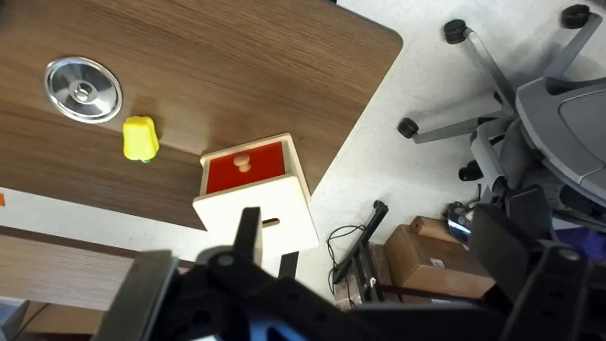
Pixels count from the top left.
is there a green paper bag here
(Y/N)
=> N.
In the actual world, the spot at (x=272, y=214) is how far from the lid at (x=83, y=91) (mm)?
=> 306
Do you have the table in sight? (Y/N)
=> Y.
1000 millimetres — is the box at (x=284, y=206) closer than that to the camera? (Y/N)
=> Y.
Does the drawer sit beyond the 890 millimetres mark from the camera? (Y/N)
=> N.
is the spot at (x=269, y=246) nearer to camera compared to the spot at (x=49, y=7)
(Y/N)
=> N.
